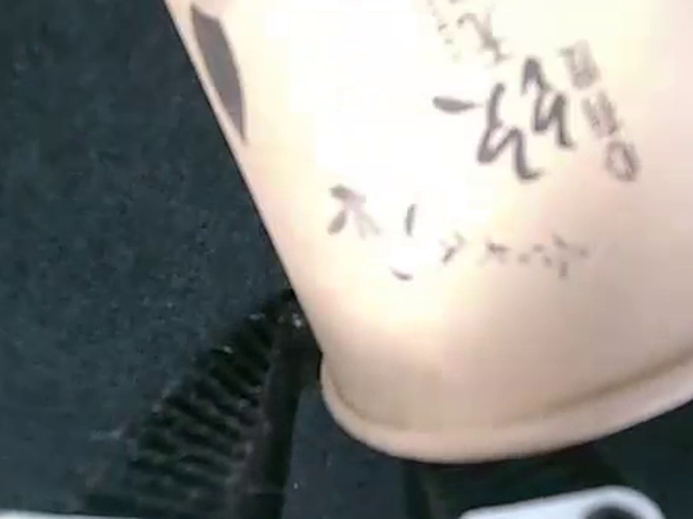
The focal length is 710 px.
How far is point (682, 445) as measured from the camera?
0.175 meters

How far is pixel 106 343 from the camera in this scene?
0.153 m

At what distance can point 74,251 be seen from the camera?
14.8 cm

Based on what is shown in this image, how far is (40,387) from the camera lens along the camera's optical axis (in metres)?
0.154

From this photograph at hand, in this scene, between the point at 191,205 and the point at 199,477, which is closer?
the point at 199,477

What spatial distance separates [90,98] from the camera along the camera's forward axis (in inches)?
5.47

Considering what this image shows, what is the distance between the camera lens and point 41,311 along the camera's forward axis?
0.492ft

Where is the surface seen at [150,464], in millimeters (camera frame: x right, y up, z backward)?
(-24, -25, -94)

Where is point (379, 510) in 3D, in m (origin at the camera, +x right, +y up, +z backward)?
(0.008, -0.058, -0.172)

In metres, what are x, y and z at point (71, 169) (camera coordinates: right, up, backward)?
(-0.054, 0.018, -0.143)

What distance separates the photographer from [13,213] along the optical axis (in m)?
0.145

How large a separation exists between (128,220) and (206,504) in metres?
0.074

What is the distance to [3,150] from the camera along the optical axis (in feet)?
0.463

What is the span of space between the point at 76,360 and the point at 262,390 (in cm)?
6.3

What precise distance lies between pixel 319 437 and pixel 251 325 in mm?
54

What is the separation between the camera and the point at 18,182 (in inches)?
5.64

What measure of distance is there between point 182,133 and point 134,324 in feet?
0.136

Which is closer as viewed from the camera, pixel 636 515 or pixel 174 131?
pixel 636 515

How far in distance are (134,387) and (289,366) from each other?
0.180 ft

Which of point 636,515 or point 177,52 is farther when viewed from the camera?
point 177,52

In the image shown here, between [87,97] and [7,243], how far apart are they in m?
0.034
